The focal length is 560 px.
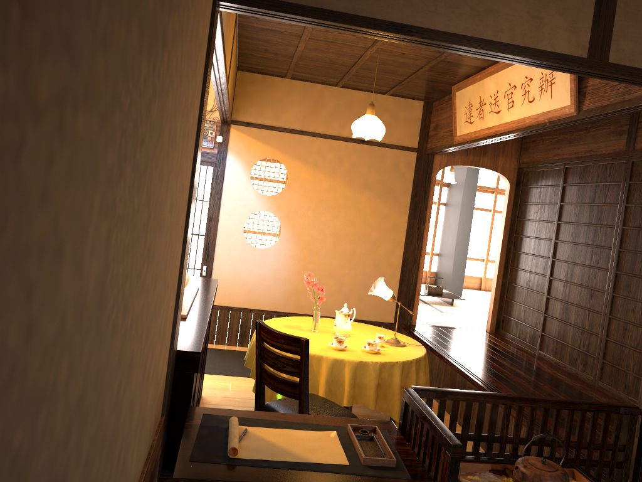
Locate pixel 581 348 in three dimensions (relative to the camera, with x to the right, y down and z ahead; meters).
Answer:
(2.38, 1.13, 5.09)

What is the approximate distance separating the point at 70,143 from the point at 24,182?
0.43 feet

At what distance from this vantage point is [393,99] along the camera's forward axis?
6.36 metres

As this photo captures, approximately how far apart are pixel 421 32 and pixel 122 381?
1875 millimetres

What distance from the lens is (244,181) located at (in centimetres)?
616

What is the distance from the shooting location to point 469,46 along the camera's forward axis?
95.4 inches

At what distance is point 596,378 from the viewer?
481 cm

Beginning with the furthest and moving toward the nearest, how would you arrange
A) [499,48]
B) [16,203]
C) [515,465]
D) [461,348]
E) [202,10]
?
[461,348]
[499,48]
[515,465]
[202,10]
[16,203]

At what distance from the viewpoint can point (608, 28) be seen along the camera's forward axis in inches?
99.1

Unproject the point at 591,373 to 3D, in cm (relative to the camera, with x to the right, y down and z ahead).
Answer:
(239, 131, 491)

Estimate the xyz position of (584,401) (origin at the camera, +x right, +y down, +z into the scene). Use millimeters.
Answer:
(1208, 812, 2552)

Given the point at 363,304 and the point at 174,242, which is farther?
the point at 363,304

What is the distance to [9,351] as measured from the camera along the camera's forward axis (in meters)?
0.52

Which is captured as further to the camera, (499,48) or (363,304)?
(363,304)

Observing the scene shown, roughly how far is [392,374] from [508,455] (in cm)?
131

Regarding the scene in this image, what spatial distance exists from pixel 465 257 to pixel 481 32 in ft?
25.0

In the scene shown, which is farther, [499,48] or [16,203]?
[499,48]

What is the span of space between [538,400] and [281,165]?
15.0 m

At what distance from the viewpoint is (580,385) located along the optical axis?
15.8 ft

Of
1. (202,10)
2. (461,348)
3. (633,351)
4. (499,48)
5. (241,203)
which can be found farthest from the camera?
(241,203)

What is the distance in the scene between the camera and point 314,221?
20.7ft

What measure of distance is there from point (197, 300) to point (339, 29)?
77.1 inches

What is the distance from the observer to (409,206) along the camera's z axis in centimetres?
645
